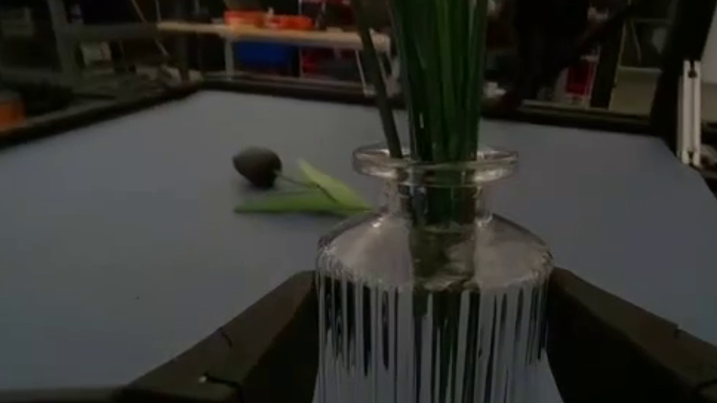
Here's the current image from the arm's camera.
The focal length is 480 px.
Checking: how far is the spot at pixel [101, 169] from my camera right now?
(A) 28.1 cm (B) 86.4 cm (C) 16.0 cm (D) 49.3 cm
(D)
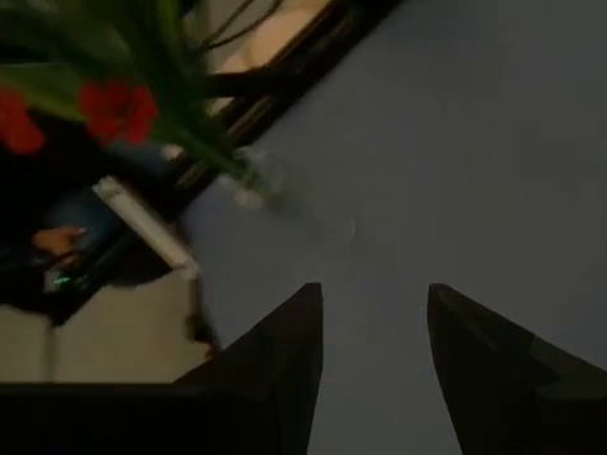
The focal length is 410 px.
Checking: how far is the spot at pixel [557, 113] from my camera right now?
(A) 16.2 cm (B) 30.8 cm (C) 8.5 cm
(B)
